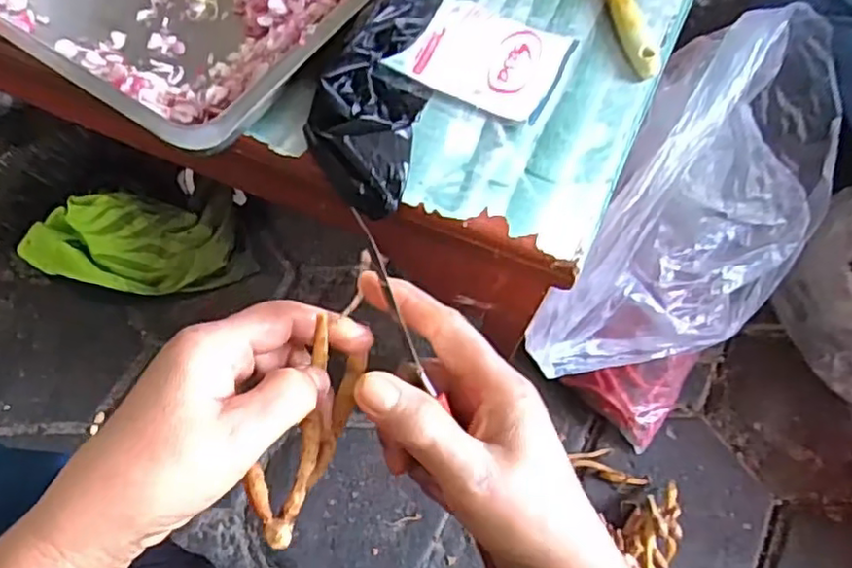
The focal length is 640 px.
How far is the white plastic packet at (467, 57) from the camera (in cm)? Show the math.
Endpoints: (382, 62), (574, 42)
Physical size ≈ 14.1 cm
Size in pixels = √((574 - 382)² + (62 - 42)²) = 193 px
Distance = focal length × physical size / size in pixels = 640 × 14.1 / 193 = 46.8 cm
